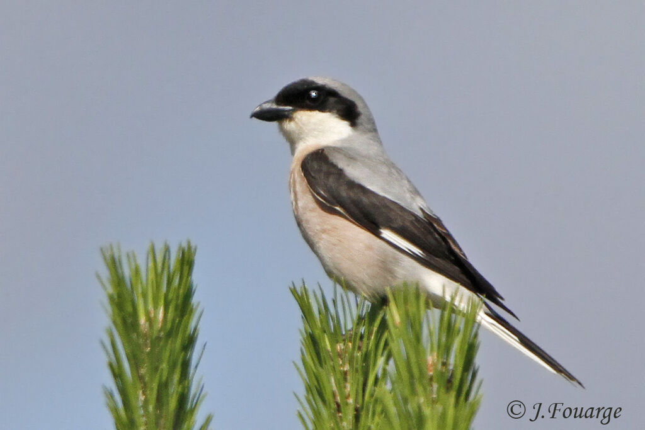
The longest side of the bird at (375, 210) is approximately 19.6 cm.
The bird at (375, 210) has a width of 5.5 cm.
